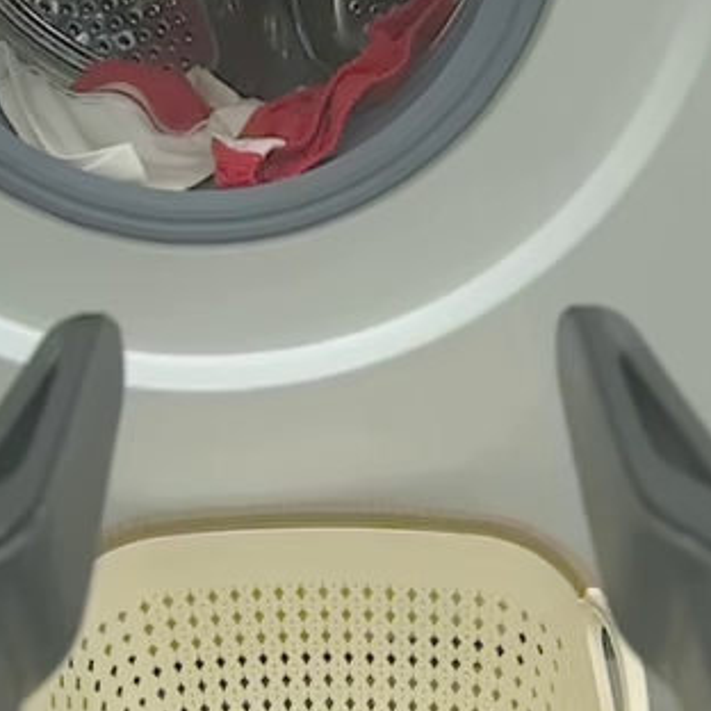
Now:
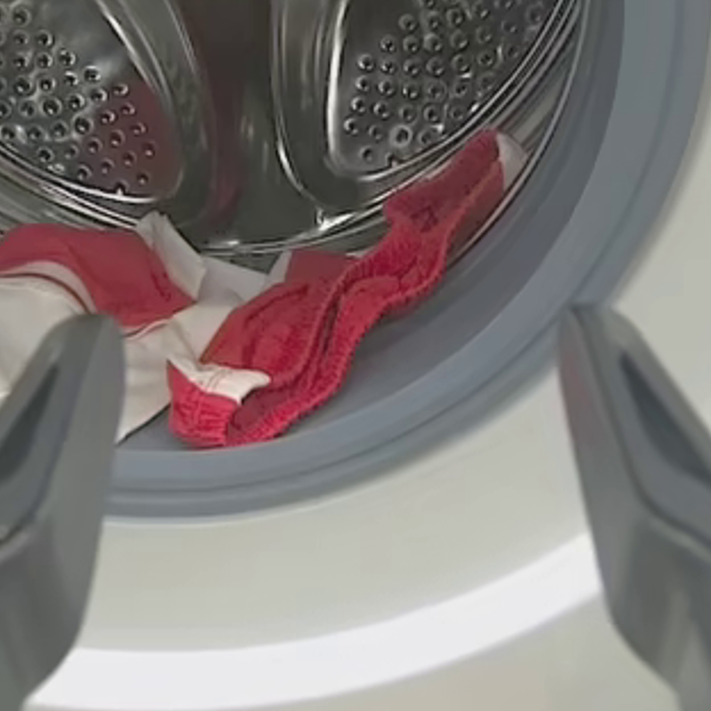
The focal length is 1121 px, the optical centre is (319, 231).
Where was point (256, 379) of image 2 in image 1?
[276, 142]
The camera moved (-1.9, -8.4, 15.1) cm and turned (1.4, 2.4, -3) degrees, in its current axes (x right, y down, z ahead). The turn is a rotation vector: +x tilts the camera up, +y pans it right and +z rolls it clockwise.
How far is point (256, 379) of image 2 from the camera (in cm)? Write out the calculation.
Same point in image 1: (276, 142)
Lens distortion: small
With the camera's turn undone = (276, 142) rotated by (-1.4, -2.4, 3) degrees = (233, 166)
Disparity in y = 166 − 379 = -213 px
Pixels from centre = 166 − 231 = -65 px
Depth = (focal length × move down − pixels from centre × move ahead) ÷ disparity = (1121 × (-8.4) − (-65) × 15.1) ÷ (-213) = (-9416.4 − (-981.5)) ÷ (-213) = -8434.9 ÷ (-213) = 39.6 cm
